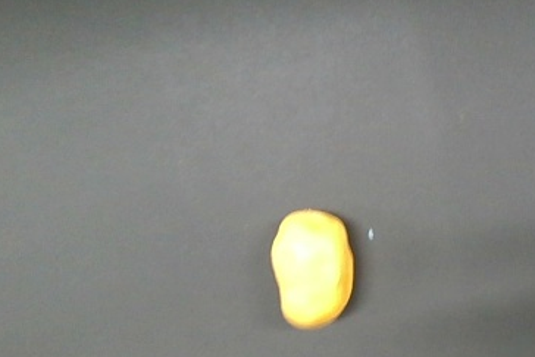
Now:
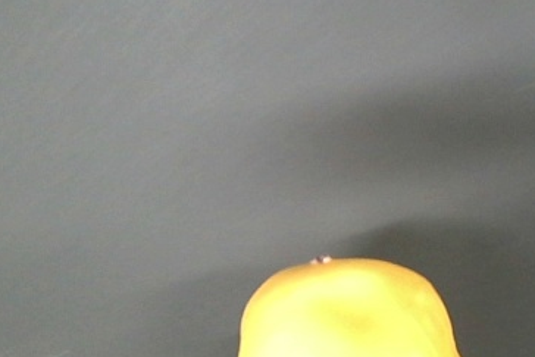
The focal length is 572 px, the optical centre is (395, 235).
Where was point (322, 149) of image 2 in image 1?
[379, 136]
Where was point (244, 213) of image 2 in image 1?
[343, 164]
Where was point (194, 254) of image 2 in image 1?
[319, 182]
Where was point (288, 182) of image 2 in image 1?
[363, 151]
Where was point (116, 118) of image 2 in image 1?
[293, 119]
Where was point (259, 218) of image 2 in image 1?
[349, 166]
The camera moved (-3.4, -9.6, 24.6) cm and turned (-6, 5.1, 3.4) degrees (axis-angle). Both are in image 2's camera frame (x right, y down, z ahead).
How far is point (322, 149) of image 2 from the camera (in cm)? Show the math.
Match in image 1: (379, 136)
Lens distortion: small
With the camera's turn undone = (379, 136) rotated by (6, -5.1, -3.4) degrees = (319, 75)
Disparity in y = 75 - 149 = -74 px
Pixels from centre = 75 - 235 = -160 px
Depth = (focal length * move down - pixels from centre * move ahead) / disparity = (572 * (-9.6) - (-160) * 24.6) / (-74) = (-5491.2 - (-3936)) / (-74) = -1555.2 / (-74) = 21.0 cm
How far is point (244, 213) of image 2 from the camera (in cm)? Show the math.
Match in image 1: (343, 164)
Lens distortion: small
With the camera's turn undone = (343, 164) rotated by (6, -5.1, -3.4) degrees = (284, 106)
Disparity in y = 106 - 213 = -107 px
Pixels from centre = 106 - 235 = -129 px
Depth = (focal length * move down - pixels from centre * move ahead) / disparity = (572 * (-9.6) - (-129) * 24.6) / (-107) = (-5491.2 - (-3173.4)) / (-107) = -2317.8 / (-107) = 21.7 cm
